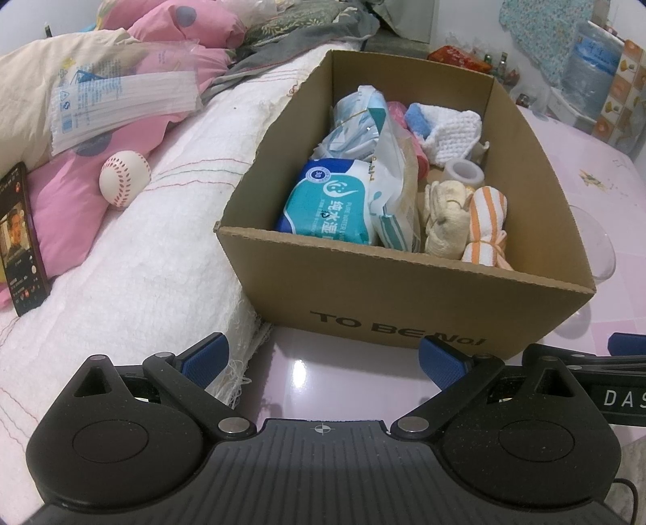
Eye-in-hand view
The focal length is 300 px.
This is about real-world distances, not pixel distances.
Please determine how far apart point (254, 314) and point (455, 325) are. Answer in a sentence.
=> A straight line from point (254, 314) to point (455, 325) would be 146 millimeters long.
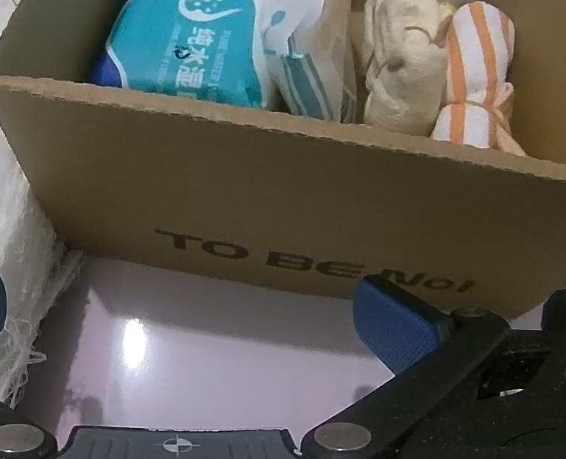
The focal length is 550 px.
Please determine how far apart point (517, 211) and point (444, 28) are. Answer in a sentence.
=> A straight line from point (517, 211) to point (444, 28) would be 136 millimeters long.
